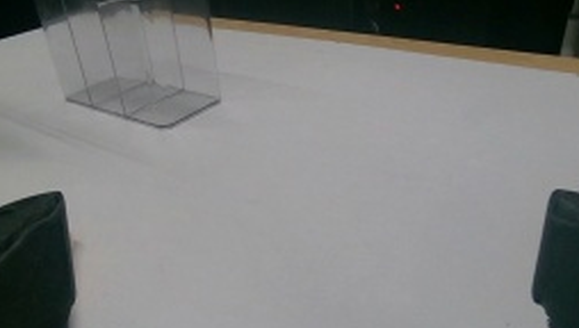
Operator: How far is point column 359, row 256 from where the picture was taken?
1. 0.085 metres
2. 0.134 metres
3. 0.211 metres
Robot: 3.
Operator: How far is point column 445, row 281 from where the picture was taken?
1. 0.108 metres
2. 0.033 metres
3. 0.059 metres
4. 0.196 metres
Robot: 4.
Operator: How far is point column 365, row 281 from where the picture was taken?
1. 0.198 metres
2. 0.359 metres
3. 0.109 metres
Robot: 1.
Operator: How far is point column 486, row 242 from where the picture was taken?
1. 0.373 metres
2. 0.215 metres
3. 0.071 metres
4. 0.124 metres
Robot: 2.
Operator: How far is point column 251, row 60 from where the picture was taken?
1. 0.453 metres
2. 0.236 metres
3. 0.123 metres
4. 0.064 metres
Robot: 1.
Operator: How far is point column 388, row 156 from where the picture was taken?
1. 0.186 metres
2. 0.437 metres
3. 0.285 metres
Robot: 3.
